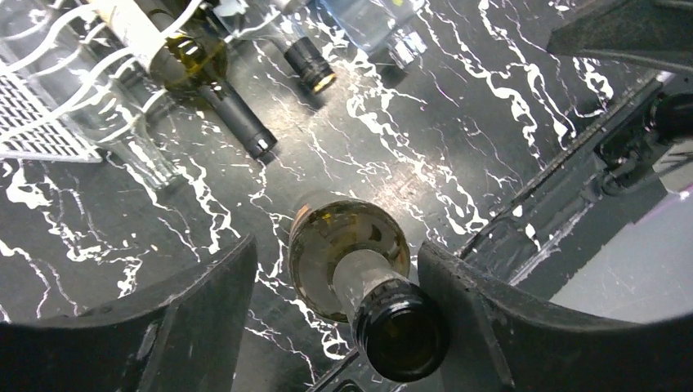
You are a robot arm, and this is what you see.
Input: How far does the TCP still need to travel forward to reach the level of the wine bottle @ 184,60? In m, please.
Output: 0.202m.
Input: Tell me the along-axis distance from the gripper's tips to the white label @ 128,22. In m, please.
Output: 0.208m.
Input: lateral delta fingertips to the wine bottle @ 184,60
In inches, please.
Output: 5.2in to the left.
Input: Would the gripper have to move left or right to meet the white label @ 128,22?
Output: Left.
